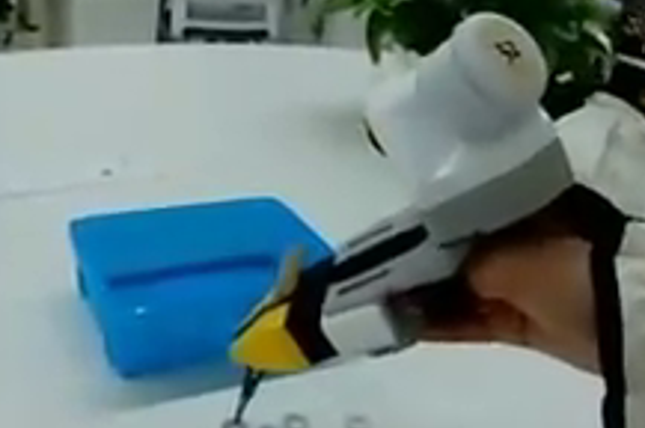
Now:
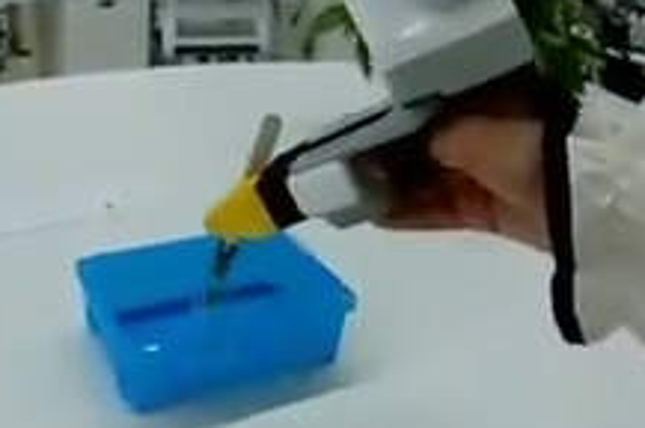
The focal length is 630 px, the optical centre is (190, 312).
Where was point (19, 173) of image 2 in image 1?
[18, 138]
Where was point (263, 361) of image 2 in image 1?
hidden
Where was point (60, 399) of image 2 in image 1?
[46, 360]
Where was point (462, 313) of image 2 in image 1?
hidden
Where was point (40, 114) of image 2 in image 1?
[43, 82]
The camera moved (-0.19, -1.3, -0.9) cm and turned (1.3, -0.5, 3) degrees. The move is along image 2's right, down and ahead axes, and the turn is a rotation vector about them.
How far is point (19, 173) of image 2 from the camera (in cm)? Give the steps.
Same point in image 1: (18, 138)
Lens distortion: too large to triangulate
Depth: about 70.5 cm
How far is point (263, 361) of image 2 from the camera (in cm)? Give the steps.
Same point in image 1: hidden, so can't triangulate
Depth: about 41.0 cm
